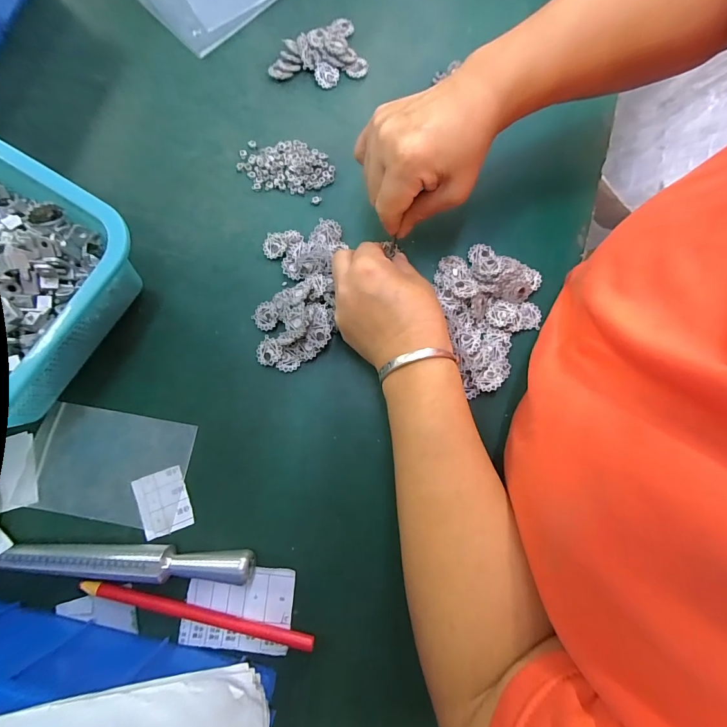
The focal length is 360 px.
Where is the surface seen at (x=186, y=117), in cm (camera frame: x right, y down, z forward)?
(-17.1, -23.8, 34.9)

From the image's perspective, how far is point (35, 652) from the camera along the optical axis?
213 millimetres

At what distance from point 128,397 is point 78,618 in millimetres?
155

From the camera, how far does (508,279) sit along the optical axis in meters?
0.292

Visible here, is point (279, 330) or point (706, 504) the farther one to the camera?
point (279, 330)

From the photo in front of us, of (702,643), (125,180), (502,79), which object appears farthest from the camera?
(125,180)

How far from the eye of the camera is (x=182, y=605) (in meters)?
0.254

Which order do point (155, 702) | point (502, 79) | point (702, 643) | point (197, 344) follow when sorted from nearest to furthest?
1. point (702, 643)
2. point (155, 702)
3. point (502, 79)
4. point (197, 344)

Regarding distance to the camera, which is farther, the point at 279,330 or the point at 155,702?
the point at 279,330

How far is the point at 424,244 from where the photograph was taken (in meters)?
0.322

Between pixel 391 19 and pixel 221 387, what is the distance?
0.408 m

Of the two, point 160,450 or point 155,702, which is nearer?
point 155,702

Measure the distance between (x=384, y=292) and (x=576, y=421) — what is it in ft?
0.433

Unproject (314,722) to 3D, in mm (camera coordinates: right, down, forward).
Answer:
(-32, 241, 241)

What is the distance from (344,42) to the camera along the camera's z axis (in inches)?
13.97

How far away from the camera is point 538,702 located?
0.436ft

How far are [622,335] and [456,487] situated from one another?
0.119 metres

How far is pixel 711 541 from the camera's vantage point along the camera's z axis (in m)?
0.106

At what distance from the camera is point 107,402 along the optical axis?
0.944 ft

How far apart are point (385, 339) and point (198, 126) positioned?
295 mm

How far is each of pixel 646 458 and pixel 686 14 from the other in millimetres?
264

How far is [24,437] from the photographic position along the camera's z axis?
283 millimetres

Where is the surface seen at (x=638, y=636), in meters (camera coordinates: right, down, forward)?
(0.088, 0.088, 0.115)
